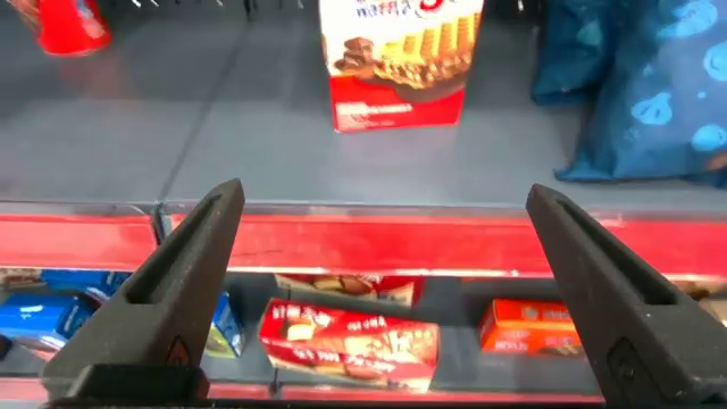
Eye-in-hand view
Input: please estimate depth for the surface at x=462, y=138
No need to be exact. Reply in plain English.
Output: I'd estimate 29 centimetres.
Input: Which would the camera see as farther away: the surface at x=698, y=314 or the surface at x=401, y=72? Reply in plain English.
Output: The surface at x=401, y=72 is farther.
Input: Am I right that the surface at x=189, y=30 is closer to the camera than the surface at x=477, y=144, or not?
Output: Nope
Input: Depth estimate for the wafer box at x=398, y=57, please. No need to be exact. Reply in plain English.
Output: Roughly 25 centimetres.
